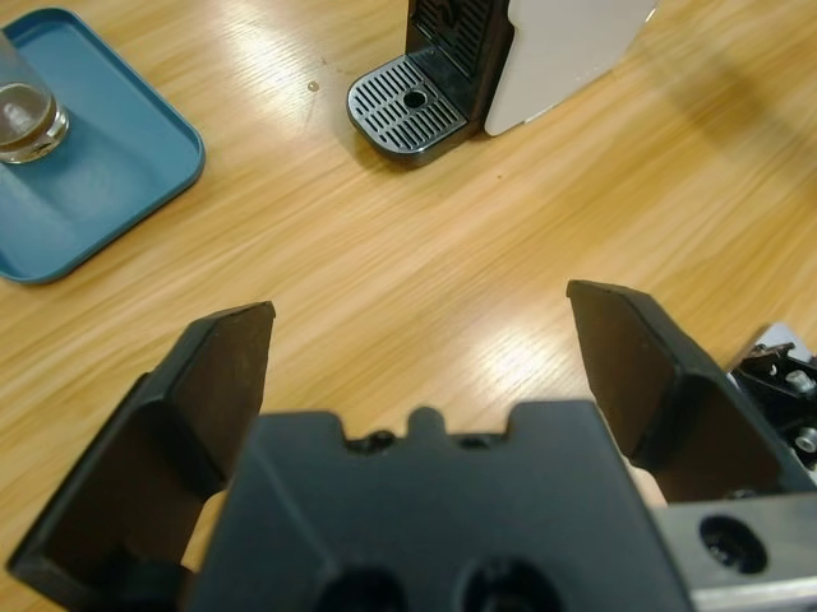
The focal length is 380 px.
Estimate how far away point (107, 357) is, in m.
0.26
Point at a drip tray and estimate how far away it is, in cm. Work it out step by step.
Position in the image: (401, 111)
Edge pixels: (366, 75), (432, 146)
Apparent size = sqrt((432 - 366)^2 + (146 - 75)^2) = 97 px
Real size: about 8.2 cm
Distance from the camera = focal length * real size / apparent size = 380 * 8.2 / 97 = 32.1 cm
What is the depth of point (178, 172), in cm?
29.4
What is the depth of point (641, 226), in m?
0.33
